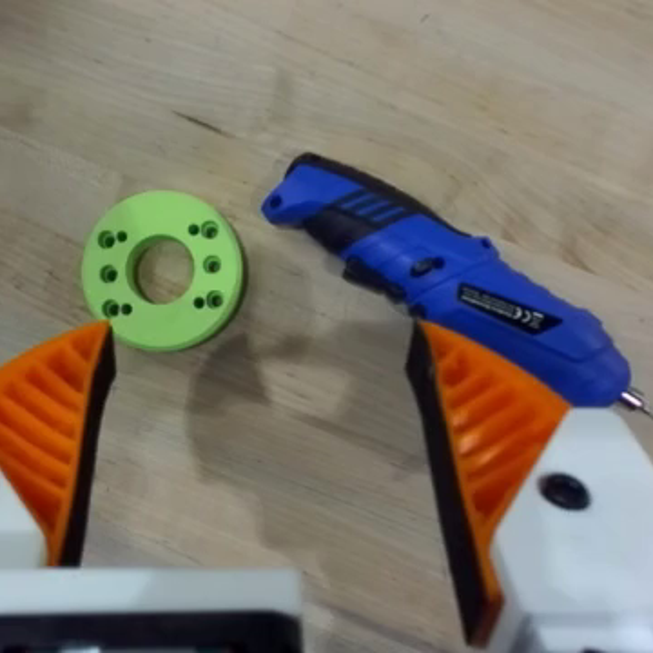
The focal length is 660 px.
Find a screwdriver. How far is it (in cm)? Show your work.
Pixel: (452, 292)
Endpoints: (280, 183), (631, 377)
Apparent size = sqrt((631 - 280)^2 + (377 - 183)^2) = 401 px
Real size ≈ 19.9 cm
Depth = focal length * real size / apparent size = 660 * 19.9 / 401 = 32.8 cm
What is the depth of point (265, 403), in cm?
36.8
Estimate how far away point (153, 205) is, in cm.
36.0
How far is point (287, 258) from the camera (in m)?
0.370
